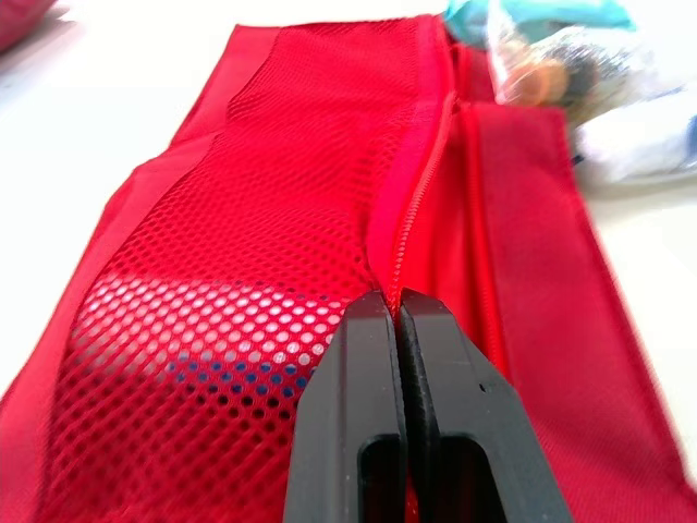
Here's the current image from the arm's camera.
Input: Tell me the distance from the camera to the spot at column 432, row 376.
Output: roughly 6.5cm
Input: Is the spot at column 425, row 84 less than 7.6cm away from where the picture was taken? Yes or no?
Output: no
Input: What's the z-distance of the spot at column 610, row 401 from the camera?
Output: roughly 10.3cm
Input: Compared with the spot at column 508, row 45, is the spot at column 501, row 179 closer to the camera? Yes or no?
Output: yes
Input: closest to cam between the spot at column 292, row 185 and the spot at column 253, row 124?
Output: the spot at column 292, row 185
